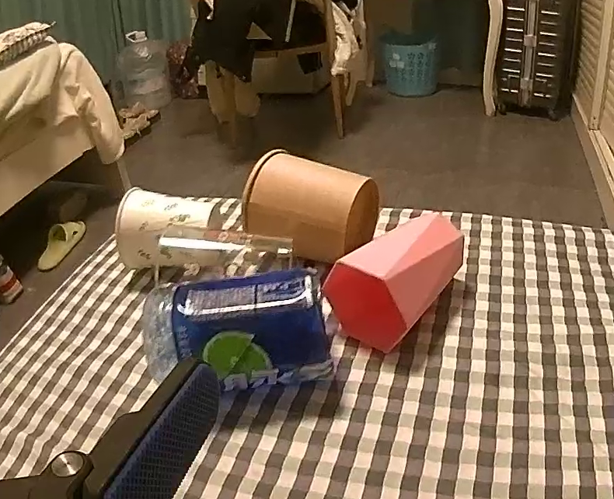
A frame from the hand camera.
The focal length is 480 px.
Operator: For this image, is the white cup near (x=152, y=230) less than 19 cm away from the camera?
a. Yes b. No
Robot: b
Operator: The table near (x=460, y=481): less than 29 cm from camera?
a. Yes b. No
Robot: a
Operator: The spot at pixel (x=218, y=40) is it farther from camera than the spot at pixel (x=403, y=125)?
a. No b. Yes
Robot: a
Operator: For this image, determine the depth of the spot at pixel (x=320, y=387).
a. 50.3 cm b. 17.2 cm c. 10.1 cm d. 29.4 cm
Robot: d
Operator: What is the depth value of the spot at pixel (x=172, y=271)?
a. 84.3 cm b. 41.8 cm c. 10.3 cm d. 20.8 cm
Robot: b
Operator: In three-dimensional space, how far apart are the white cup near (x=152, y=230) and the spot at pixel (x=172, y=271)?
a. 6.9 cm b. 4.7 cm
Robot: b
